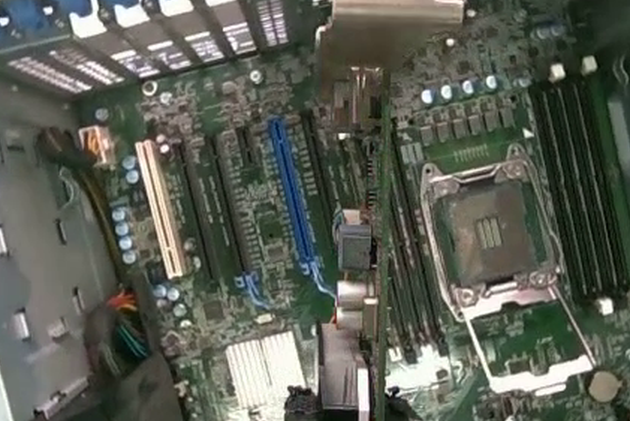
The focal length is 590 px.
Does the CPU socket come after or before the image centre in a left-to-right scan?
after
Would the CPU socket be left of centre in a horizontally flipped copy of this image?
yes
